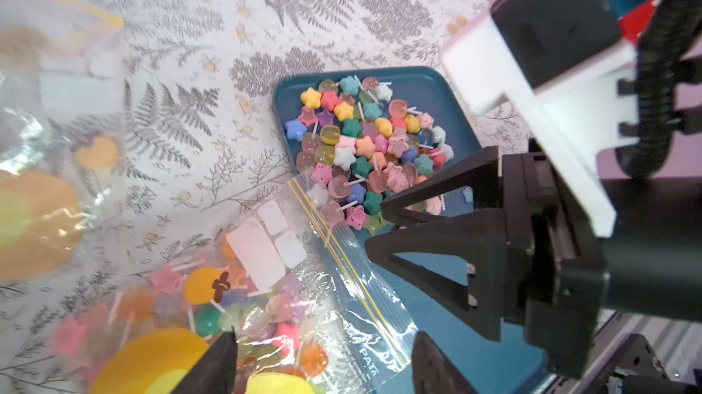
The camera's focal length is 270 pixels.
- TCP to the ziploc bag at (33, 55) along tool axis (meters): 0.20
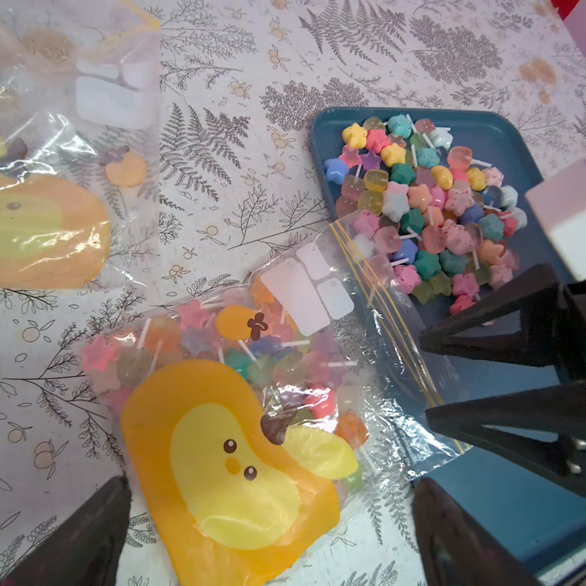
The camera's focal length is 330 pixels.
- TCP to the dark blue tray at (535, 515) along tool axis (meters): 0.09
